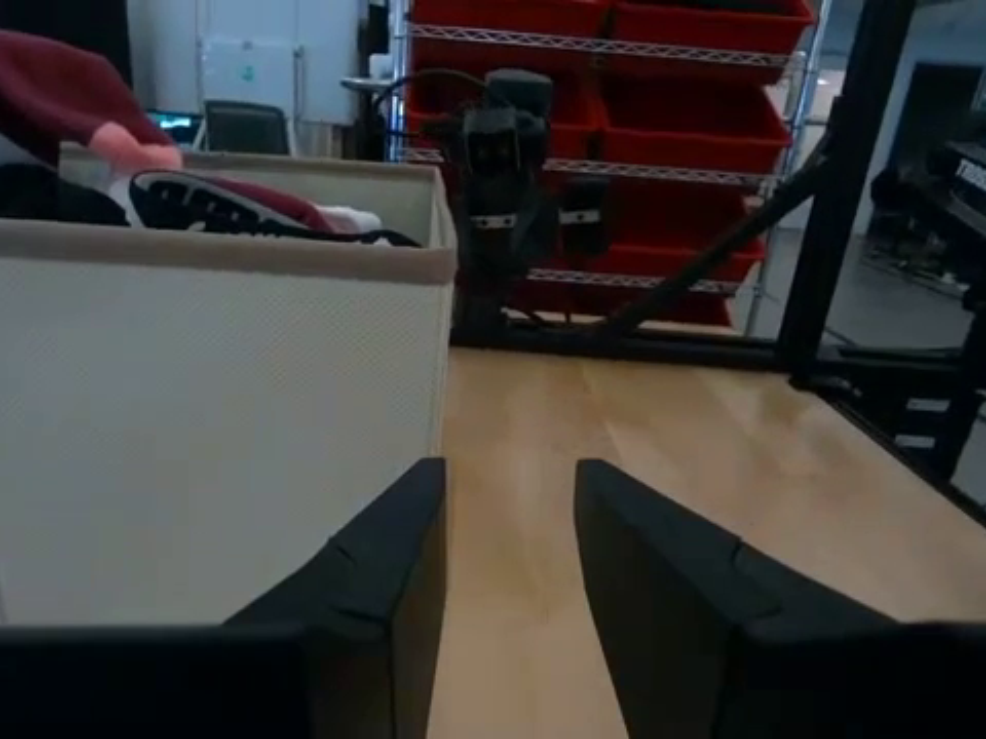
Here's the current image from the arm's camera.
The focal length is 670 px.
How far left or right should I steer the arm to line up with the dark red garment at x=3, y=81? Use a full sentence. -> To line the gripper up with the dark red garment at x=3, y=81, it needs to move 7.5 inches to the left.
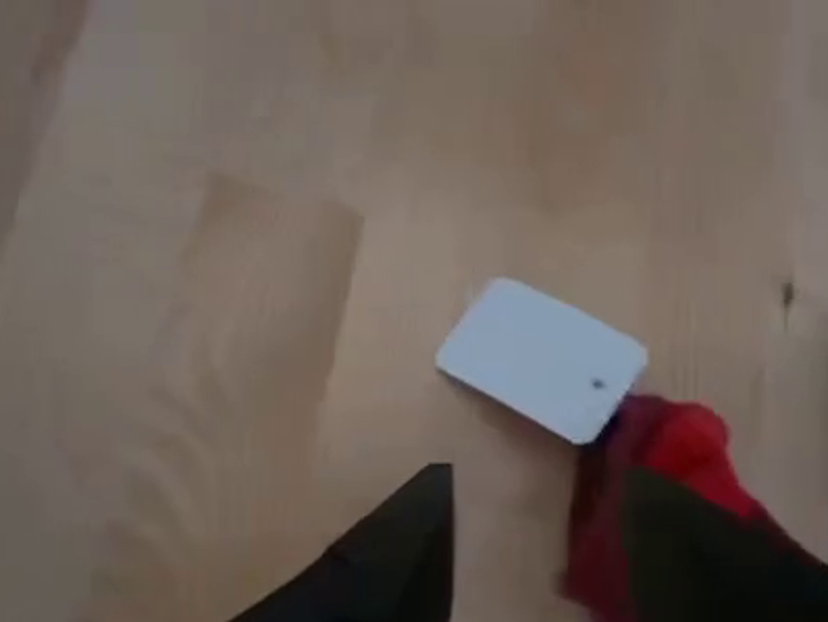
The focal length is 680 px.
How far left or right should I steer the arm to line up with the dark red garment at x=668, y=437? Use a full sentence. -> To line the gripper up with the dark red garment at x=668, y=437, it needs to move 1.5 inches to the right.
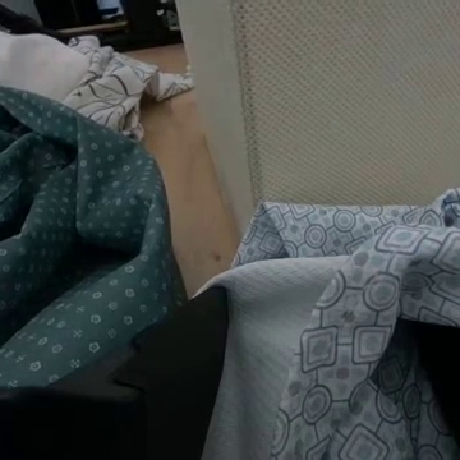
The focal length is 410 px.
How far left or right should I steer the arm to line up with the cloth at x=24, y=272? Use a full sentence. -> To line the gripper up with the cloth at x=24, y=272, it needs to move 5.0 inches to the left.
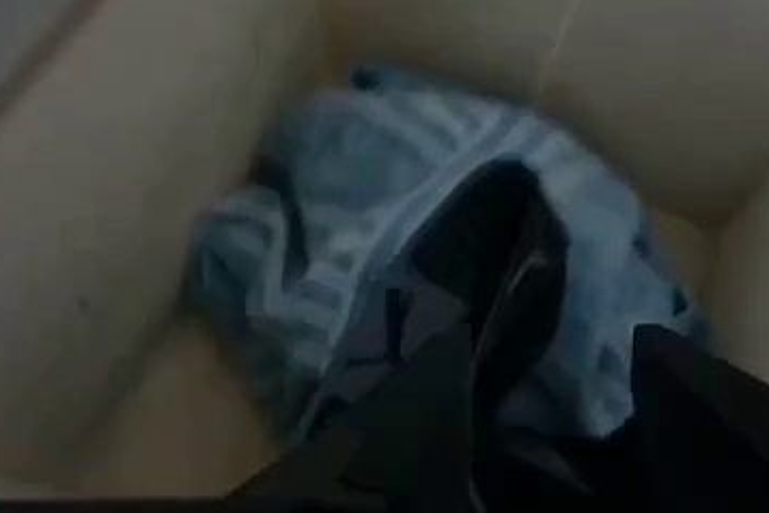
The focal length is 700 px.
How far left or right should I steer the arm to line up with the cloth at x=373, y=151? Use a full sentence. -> To line the gripper up with the cloth at x=373, y=151, it needs to move 2.4 inches to the left.
